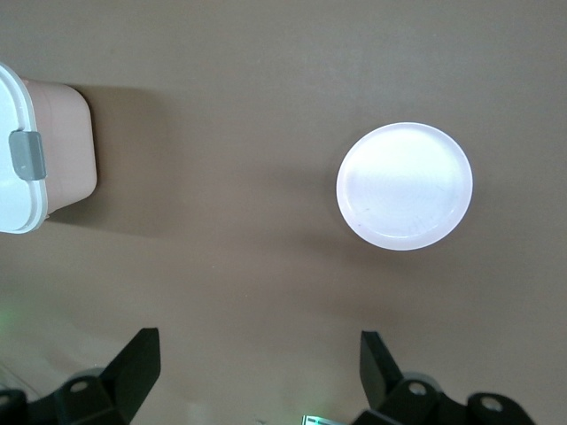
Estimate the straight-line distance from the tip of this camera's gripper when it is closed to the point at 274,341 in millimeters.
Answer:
493

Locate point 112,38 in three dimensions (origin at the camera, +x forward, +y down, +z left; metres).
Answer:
(0.546, -0.282, 0.278)

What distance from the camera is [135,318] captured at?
69.0cm

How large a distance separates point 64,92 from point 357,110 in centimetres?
45.2

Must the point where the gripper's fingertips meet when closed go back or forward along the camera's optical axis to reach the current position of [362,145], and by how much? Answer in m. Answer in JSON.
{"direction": "forward", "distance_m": 0.327}

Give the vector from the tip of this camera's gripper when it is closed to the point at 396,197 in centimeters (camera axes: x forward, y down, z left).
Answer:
(34.0, -8.5, -17.3)

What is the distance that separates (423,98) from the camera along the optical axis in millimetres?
464

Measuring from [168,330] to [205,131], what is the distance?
40.0 centimetres

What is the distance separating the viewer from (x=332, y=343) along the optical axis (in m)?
0.596

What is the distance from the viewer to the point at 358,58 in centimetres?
47.1

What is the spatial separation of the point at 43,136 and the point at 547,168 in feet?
2.245

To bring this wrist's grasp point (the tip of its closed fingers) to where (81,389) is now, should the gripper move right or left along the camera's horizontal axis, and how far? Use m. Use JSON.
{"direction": "left", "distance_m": 0.052}

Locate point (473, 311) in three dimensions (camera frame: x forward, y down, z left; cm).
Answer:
(52.3, 15.0, -28.9)

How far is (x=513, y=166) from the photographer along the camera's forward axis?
0.459 meters

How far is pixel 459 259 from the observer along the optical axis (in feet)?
1.669

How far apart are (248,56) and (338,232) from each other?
299 mm

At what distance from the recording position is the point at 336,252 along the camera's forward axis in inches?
21.73

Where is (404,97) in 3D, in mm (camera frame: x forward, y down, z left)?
(470, -160, -163)

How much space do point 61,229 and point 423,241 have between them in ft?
2.201

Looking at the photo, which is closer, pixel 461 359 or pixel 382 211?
pixel 382 211

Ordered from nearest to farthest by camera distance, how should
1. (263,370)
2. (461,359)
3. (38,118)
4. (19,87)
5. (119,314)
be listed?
(19,87) < (38,118) < (461,359) < (263,370) < (119,314)

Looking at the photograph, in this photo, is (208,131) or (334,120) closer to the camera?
(334,120)

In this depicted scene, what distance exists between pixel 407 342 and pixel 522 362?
17.0cm

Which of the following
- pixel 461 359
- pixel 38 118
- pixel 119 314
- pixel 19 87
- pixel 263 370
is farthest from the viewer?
pixel 119 314

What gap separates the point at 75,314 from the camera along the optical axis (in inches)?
28.64

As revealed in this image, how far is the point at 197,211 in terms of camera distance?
59.2cm

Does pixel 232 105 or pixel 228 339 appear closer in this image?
pixel 232 105
